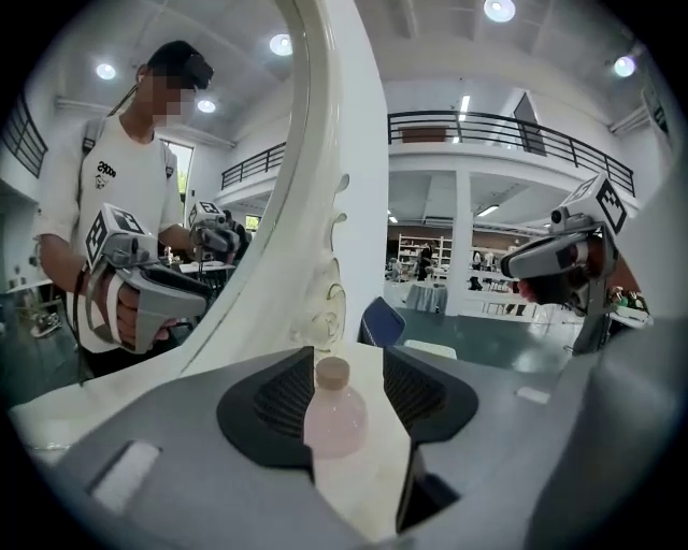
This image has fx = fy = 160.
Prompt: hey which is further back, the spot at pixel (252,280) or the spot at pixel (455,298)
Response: The spot at pixel (455,298) is further.

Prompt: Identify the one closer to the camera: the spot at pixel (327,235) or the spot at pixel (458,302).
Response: The nearer one is the spot at pixel (327,235).

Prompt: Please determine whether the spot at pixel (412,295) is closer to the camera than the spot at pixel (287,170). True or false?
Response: false

